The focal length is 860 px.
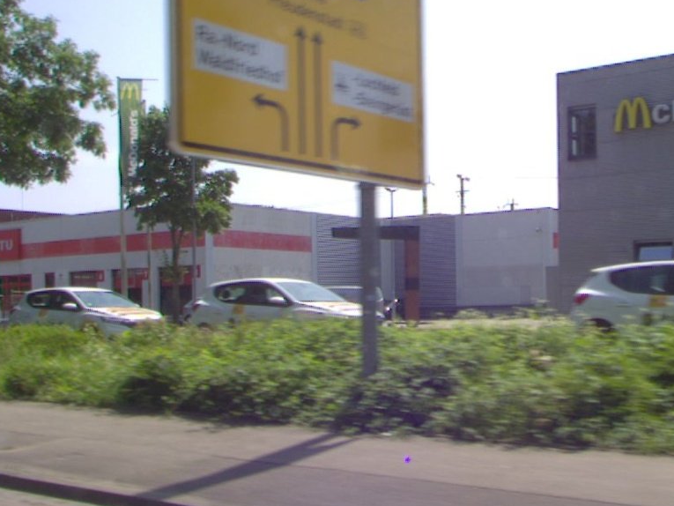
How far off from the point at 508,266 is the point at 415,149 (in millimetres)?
48414

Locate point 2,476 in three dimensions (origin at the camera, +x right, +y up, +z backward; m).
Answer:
(-3.02, -1.96, -8.14)

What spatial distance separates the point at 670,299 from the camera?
11.6 metres

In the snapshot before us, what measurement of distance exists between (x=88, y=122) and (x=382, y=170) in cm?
1603

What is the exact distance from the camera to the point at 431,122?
10.3 m

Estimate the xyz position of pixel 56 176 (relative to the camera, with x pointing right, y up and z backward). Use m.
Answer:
(-8.33, 2.16, -27.31)

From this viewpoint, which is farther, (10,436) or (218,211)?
(218,211)

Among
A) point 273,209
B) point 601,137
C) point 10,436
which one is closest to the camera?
point 10,436

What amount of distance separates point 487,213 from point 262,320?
145ft

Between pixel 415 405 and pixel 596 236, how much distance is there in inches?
744

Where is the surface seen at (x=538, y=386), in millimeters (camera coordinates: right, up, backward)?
(2113, -1340, -8807)

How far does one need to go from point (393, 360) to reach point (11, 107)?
17.0 metres

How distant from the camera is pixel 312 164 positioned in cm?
896

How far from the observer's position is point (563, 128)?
1073 inches

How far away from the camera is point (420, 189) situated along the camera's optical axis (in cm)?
1024

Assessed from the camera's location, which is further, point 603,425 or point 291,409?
point 291,409

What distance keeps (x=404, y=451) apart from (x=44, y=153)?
19.7 meters

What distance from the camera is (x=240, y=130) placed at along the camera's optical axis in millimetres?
8255

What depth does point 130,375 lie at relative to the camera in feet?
37.8

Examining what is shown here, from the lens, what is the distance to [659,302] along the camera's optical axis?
11.7 m

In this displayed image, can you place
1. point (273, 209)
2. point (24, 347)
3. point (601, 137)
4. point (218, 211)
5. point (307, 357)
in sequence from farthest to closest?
point (273, 209)
point (218, 211)
point (601, 137)
point (24, 347)
point (307, 357)

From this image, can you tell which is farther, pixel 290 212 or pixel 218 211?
pixel 290 212

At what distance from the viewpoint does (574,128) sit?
1077 inches
